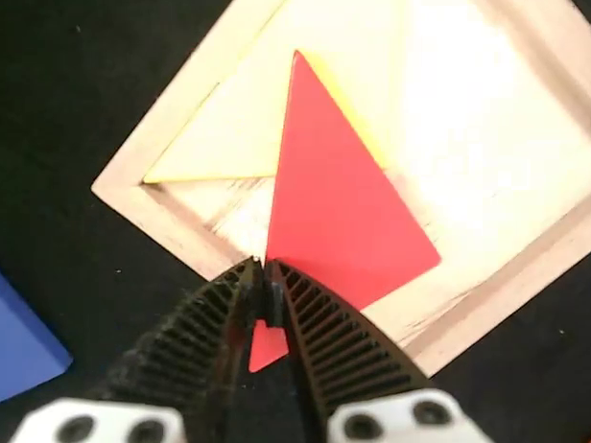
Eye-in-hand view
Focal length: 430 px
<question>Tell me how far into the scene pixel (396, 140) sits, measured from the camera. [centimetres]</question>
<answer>12.7 centimetres</answer>
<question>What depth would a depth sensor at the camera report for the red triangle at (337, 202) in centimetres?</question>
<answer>12.7 centimetres</answer>
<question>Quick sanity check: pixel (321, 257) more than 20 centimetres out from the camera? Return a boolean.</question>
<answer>false</answer>
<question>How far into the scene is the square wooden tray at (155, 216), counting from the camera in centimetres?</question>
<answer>13.2 centimetres</answer>
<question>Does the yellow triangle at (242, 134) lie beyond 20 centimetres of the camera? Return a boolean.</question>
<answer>false</answer>
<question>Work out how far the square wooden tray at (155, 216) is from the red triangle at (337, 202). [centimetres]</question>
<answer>5.5 centimetres</answer>
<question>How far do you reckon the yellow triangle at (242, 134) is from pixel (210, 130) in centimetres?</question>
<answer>0.9 centimetres</answer>
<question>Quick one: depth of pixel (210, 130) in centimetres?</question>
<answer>12.4 centimetres</answer>
